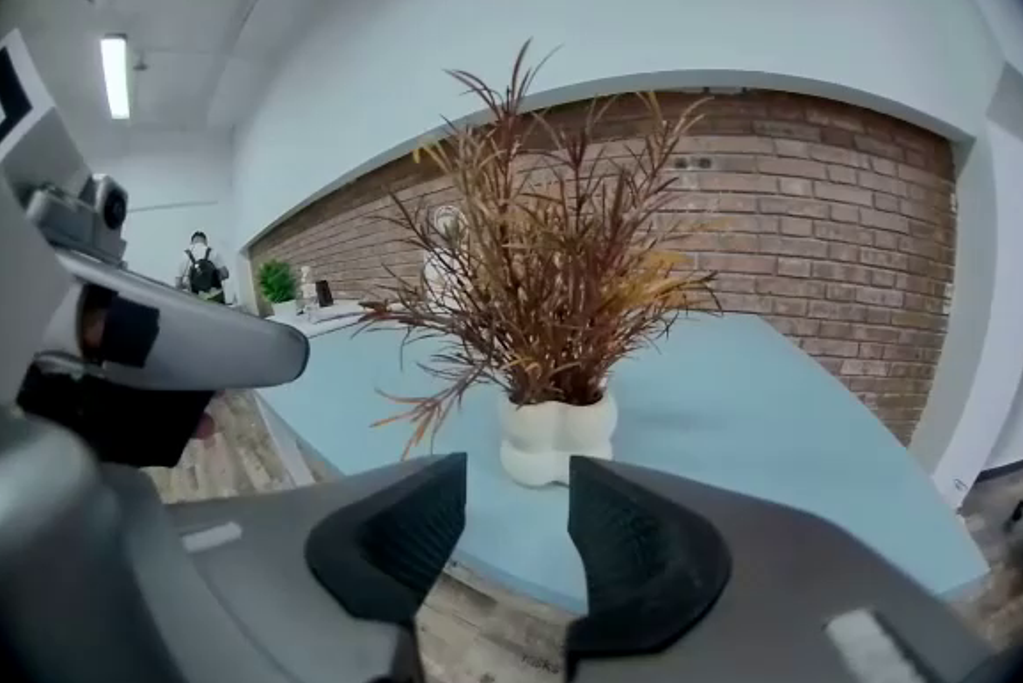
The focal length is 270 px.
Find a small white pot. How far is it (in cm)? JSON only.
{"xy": [541, 435], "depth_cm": 17.4}
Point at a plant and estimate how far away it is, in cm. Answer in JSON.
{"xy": [541, 334], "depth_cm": 13.9}
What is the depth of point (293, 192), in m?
1.375
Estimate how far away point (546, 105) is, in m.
0.687
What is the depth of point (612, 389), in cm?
33.1
